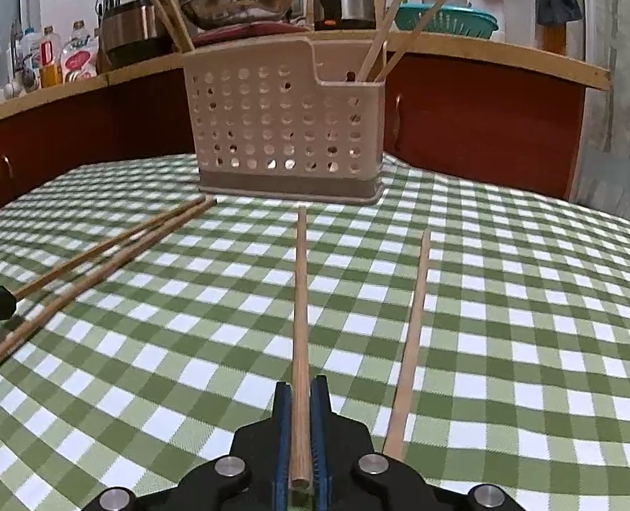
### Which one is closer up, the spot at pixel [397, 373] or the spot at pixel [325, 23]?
the spot at pixel [397, 373]

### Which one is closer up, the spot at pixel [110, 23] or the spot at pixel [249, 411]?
the spot at pixel [249, 411]

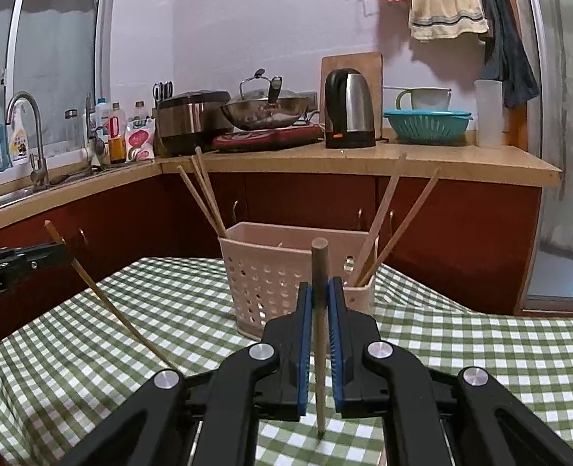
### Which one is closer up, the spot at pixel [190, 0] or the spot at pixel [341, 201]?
the spot at pixel [341, 201]

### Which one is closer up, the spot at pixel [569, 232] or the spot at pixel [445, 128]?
the spot at pixel [445, 128]

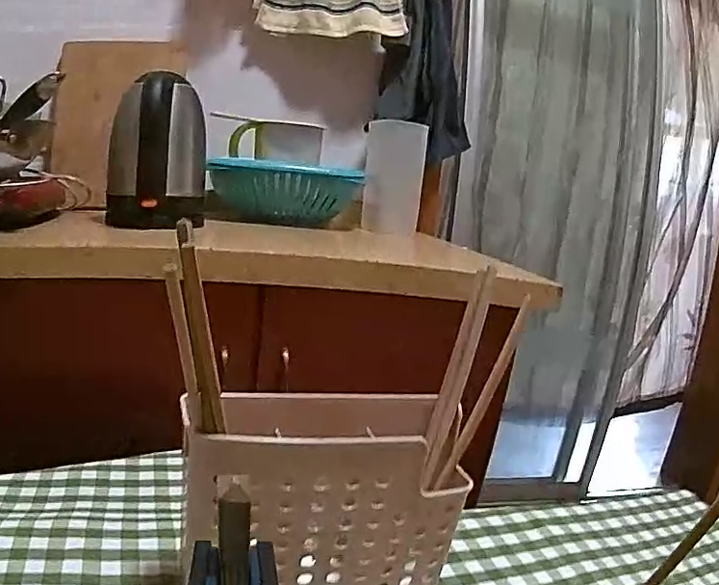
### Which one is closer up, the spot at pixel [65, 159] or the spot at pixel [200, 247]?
the spot at pixel [200, 247]

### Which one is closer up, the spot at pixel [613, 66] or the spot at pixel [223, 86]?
the spot at pixel [223, 86]

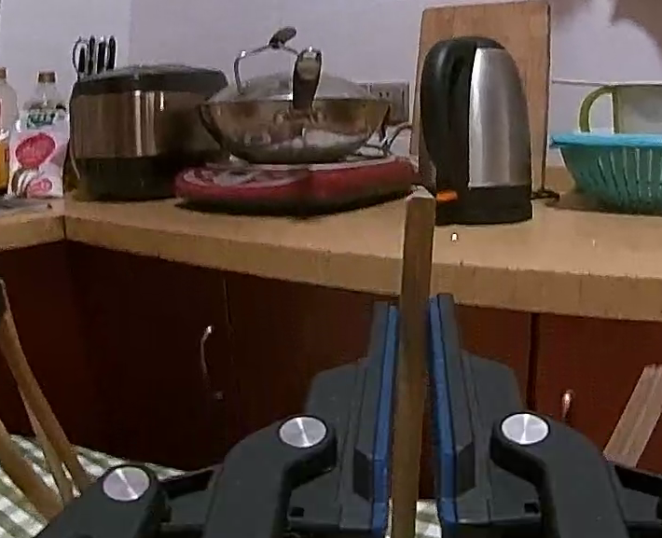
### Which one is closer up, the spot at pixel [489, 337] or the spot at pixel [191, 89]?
the spot at pixel [489, 337]

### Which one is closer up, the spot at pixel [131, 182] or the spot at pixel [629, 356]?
the spot at pixel [629, 356]

